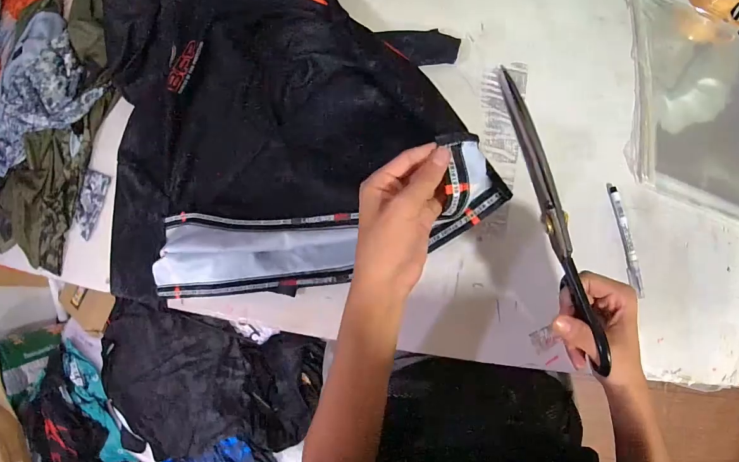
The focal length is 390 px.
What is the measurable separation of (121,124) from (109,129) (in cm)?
4.9

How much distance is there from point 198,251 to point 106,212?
9.22 inches

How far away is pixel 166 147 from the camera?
0.523 m

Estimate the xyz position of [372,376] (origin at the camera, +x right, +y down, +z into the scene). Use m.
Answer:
(0.002, 0.125, 0.319)

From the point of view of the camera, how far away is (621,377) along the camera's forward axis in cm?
25.2

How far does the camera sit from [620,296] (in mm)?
262

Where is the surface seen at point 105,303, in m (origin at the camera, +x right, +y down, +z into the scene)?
(-0.979, 0.224, 1.177)

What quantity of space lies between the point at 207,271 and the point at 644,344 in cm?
55.9

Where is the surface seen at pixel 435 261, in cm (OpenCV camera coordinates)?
(7.6, 3.5, 44.2)

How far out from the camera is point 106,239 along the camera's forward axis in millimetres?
532

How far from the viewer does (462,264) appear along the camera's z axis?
0.434 meters

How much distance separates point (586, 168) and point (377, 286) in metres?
0.314

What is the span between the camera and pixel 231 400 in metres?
1.105

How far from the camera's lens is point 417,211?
0.295 meters

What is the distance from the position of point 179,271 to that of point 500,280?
16.10 inches

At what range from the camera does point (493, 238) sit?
17.01 inches

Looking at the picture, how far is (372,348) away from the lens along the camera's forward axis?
1.035 ft
